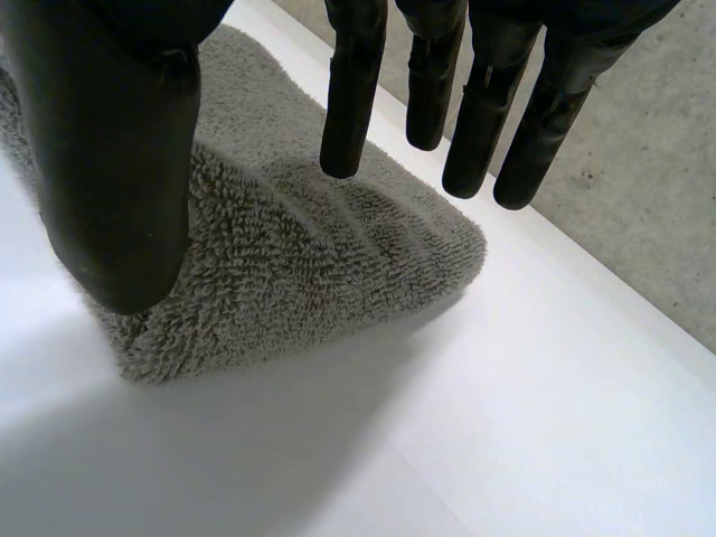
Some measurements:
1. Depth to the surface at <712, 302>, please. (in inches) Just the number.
21.2
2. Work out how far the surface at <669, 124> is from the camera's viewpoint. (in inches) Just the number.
20.7
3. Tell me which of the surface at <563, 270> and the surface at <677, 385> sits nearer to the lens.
surface at <677, 385>
